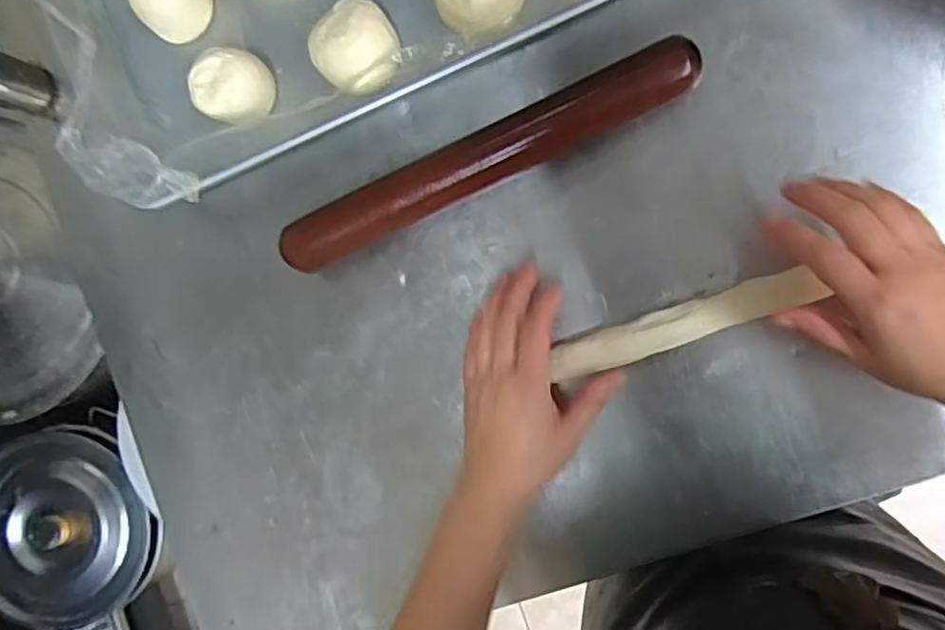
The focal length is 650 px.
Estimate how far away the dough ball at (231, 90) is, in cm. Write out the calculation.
Endpoints: (187, 86), (277, 86)
Real span: about 6.8 cm
Span in the image = 277 - 187 = 90 px
Depth = focal length * real span / span in the image = 650 * 6.8 / 90 = 49.1 cm
